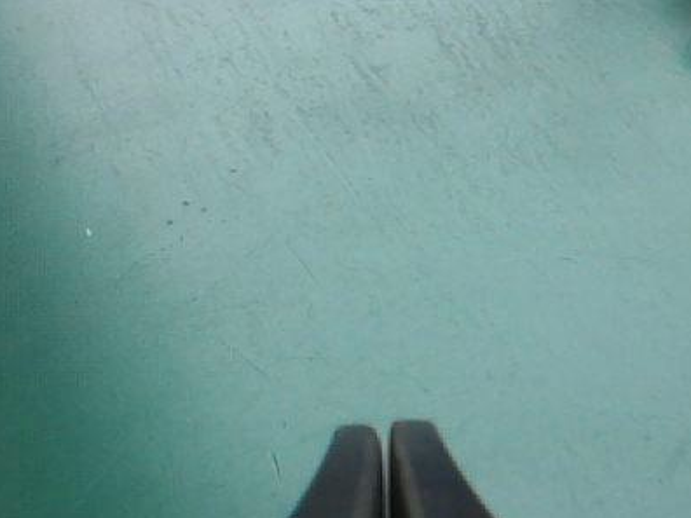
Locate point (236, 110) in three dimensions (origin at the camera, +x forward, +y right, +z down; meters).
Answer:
(0.469, -0.059, -0.080)

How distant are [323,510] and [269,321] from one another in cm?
28.1

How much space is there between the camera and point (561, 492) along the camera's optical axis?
30.9 cm

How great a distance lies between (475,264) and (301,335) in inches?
3.31

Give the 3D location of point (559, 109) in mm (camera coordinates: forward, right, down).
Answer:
(444, 111, -78)

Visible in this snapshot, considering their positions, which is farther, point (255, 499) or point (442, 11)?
point (442, 11)

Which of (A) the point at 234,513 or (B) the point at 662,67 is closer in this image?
(A) the point at 234,513

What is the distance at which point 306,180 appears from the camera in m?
0.428

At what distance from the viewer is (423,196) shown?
41.3 centimetres

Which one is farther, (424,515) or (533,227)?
(533,227)

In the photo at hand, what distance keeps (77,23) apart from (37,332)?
0.781ft

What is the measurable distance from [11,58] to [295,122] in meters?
0.188

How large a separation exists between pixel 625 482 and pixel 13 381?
0.247m

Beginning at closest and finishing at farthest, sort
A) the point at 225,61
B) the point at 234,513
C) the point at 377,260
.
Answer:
the point at 234,513 → the point at 377,260 → the point at 225,61

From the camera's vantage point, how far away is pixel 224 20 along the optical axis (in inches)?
20.78

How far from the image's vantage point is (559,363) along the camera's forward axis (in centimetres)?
34.4

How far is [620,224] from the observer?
1.275 feet

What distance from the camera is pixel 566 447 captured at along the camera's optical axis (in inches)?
12.58

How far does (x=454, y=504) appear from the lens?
0.092 meters

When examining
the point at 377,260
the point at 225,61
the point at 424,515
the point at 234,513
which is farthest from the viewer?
the point at 225,61

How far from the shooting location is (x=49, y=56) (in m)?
0.518

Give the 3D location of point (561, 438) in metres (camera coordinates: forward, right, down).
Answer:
(0.322, 0.081, 0.068)

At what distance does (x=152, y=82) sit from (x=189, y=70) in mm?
22
